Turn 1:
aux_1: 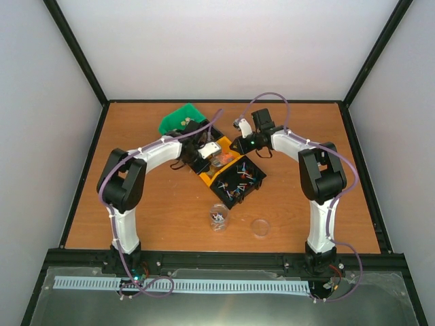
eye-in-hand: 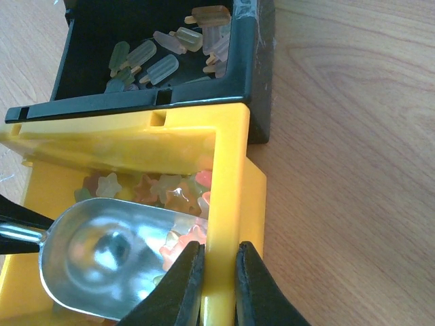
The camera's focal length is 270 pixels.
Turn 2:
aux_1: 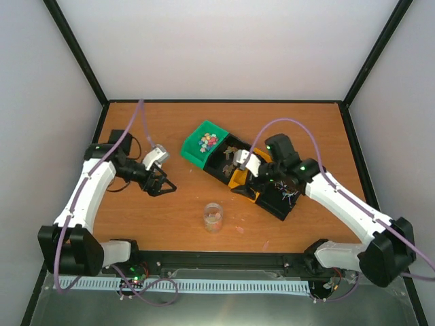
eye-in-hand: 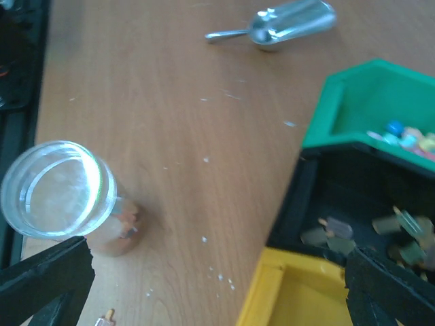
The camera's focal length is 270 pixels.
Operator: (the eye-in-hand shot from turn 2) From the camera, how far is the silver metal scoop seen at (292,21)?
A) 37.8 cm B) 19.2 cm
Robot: A
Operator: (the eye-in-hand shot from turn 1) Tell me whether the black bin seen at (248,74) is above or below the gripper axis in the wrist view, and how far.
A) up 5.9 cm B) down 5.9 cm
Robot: A
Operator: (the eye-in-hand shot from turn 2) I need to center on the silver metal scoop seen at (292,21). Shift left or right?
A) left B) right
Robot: B
